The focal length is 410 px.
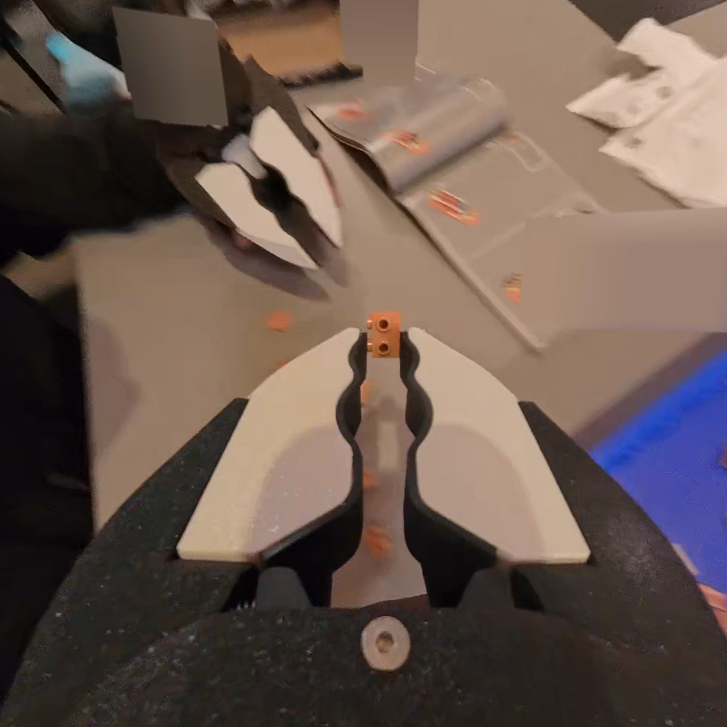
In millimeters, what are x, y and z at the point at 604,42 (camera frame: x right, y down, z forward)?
(239, -318, 389)

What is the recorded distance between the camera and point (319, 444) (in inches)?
3.30

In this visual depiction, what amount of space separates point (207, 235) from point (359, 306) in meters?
0.170

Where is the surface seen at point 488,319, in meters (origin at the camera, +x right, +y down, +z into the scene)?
(0.094, -0.033, 0.298)

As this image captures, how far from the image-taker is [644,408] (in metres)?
0.252

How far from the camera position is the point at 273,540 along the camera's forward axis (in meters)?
0.066

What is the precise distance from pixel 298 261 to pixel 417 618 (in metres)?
0.251

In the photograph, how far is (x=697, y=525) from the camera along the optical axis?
0.719ft

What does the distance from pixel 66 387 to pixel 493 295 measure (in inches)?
13.42

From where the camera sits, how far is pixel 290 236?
268mm

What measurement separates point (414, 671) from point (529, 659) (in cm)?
1.4

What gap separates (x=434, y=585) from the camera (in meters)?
0.236

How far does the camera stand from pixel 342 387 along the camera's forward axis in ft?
0.326

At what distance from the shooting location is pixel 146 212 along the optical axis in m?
0.392

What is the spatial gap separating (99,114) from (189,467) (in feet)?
1.259

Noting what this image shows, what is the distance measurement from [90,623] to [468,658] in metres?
0.050

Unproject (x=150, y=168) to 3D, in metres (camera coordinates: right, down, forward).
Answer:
(-0.176, -0.162, 0.348)

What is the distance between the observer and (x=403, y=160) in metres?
0.337
